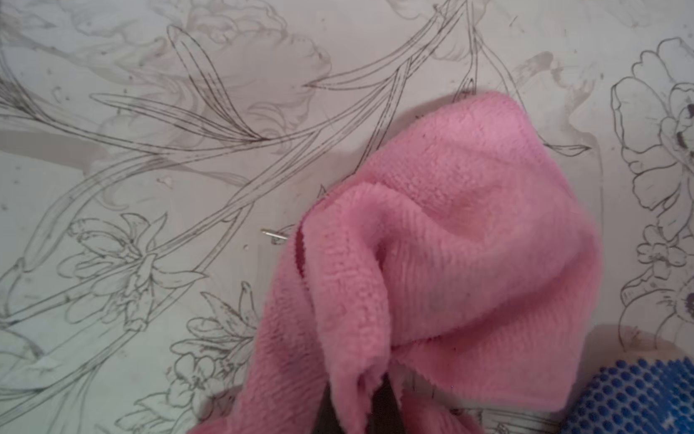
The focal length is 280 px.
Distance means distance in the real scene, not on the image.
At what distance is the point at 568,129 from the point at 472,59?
0.189 ft

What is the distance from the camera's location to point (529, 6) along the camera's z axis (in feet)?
0.457

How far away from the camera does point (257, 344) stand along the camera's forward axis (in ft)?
0.341

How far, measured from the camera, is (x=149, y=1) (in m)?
0.124

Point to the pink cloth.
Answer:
(463, 240)

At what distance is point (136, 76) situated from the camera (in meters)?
0.121

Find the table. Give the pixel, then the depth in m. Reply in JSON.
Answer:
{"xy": [136, 88], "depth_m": 0.120}

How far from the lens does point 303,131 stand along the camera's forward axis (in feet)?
0.406

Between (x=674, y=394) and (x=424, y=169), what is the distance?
0.139m

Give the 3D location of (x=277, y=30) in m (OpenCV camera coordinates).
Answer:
(-0.032, -0.080, 0.128)

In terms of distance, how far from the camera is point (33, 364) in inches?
4.25

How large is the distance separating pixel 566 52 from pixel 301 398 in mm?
191

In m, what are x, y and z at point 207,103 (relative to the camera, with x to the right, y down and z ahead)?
(-0.060, -0.046, 0.122)

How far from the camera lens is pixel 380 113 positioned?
0.418 ft

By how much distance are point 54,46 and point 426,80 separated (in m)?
0.161

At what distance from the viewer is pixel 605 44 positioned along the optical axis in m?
0.141

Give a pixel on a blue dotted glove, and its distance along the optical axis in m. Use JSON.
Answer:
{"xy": [640, 414], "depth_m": 0.106}
